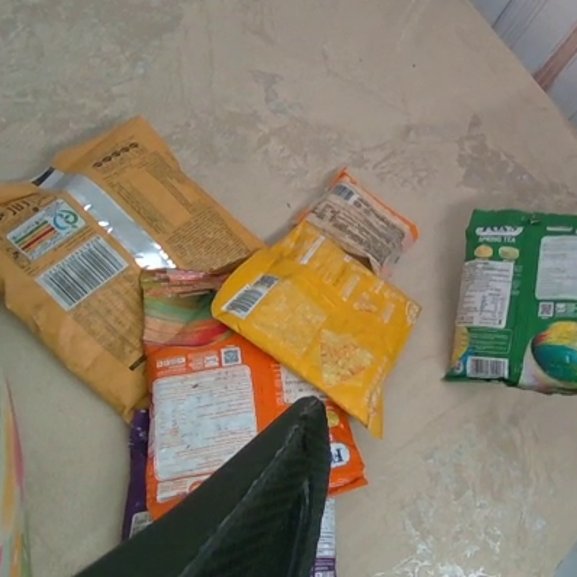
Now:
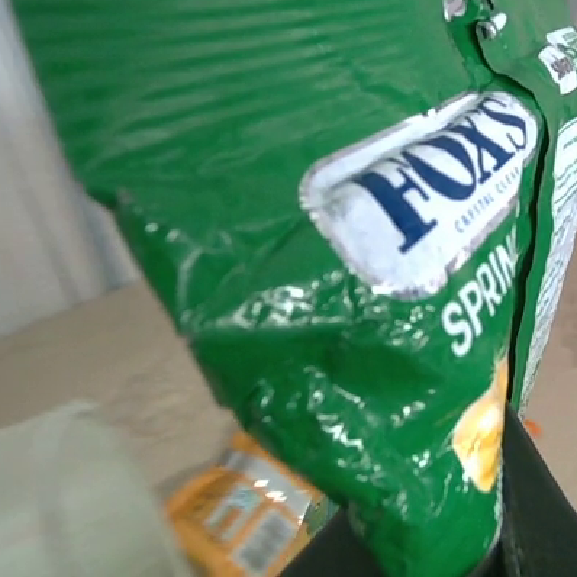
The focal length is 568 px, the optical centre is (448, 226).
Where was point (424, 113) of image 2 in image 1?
moved
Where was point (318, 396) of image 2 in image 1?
moved
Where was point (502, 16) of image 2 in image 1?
moved
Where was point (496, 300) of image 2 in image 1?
moved
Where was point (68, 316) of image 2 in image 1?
out of view
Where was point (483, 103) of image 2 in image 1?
moved
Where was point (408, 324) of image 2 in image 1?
moved
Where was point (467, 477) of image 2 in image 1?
moved
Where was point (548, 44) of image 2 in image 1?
moved
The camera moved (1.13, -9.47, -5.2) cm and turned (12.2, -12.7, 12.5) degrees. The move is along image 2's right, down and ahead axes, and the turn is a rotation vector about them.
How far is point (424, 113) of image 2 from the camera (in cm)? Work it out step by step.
Match in image 1: it moved, so can't triangulate
Depth by eye: about 6.9 cm
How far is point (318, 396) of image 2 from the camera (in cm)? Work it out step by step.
Match in image 1: it moved, so can't triangulate
Depth by eye: about 5.4 cm
